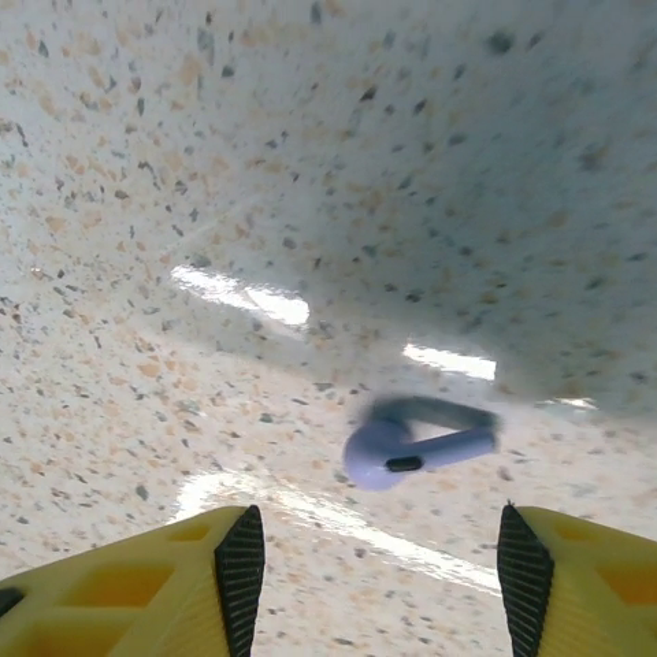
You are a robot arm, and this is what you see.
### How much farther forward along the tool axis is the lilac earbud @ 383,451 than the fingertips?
2.4 centimeters

